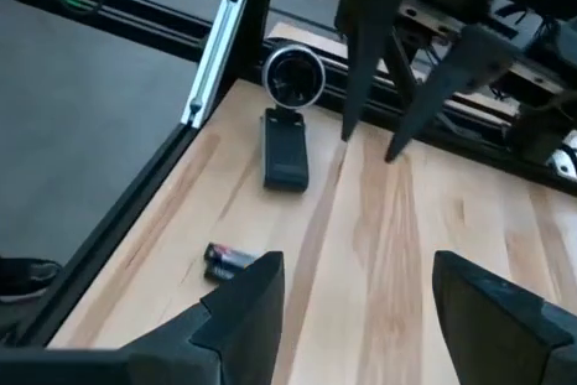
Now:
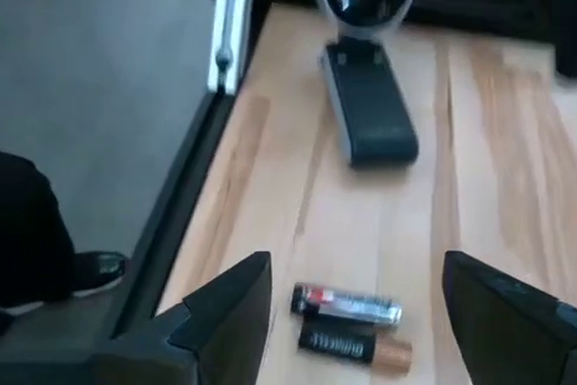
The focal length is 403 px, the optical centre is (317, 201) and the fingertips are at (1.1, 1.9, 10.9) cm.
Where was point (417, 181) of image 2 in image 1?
[306, 204]
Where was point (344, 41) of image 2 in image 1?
[279, 110]
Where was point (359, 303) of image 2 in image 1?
[248, 260]
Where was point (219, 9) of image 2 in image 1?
[199, 74]
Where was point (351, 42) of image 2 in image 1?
[283, 112]
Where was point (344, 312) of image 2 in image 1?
[237, 261]
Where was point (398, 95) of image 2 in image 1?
[304, 148]
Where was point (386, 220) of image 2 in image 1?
[278, 225]
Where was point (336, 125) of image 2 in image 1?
[260, 160]
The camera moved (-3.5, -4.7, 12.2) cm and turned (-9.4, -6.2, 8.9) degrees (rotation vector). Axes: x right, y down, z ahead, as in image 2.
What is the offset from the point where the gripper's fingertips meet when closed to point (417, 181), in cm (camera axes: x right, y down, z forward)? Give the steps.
In image 1: (306, 204)
Lens distortion: small
Without the rotation = (306, 204) rotated by (9.4, 6.2, -8.9) degrees = (345, 136)
Shift in x = 345 − 417 = -72 px
Pixels from centre = 345 − 317 = 28 px
Depth = (focal length × move right − pixels from centre × move ahead) ÷ shift = (403 × (-3.5) − 28 × 12.2) ÷ (-72) = (-1410.5 − 341.6) ÷ (-72) = -1752.1 ÷ (-72) = 24.3 cm
Right of the camera = (x − centre x) × depth ÷ focal length = (417 − 317) × 24.3 ÷ 403 = 6.0 cm
Down from the camera = (y − centre y) × depth ÷ focal length = (181 − 201) × 24.3 ÷ 403 = -1.2 cm
From the fingertips = (right, down, depth) − fingertips = (6.0, -1.2, 24.3) − (1.1, 1.9, 10.9) = (4.9, -3.1, 13.4) cm
Would closing now pinch that exact spot? no
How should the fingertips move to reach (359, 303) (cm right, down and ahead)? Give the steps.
In image 1: (248, 260)
Lens distortion: small
Without the rotation = (248, 260) rotated by (9.4, 6.2, -8.9) degrees = (297, 200)
Shift in y = 200 − 303 = -103 px
Pixels from centre = 200 − 201 = -1 px
Depth = (focal length × move down − pixels from centre × move ahead) ÷ shift = (403 × (-4.7) − (-1) × 12.2) ÷ (-103) = (-1894.1 − (-12.2)) ÷ (-103) = -1881.9 ÷ (-103) = 18.3 cm
Right of the camera = (x − centre x) × depth ÷ focal length = (359 − 317) × 18.3 ÷ 403 = 1.9 cm
Down from the camera = (y − centre y) × depth ÷ focal length = (303 − 201) × 18.3 ÷ 403 = 4.6 cm
From the fingertips = (right, down, depth) − fingertips = (1.9, 4.6, 18.3) − (1.1, 1.9, 10.9) = (0.8, 2.7, 7.4) cm
Would closing now pinch that exact spot? no
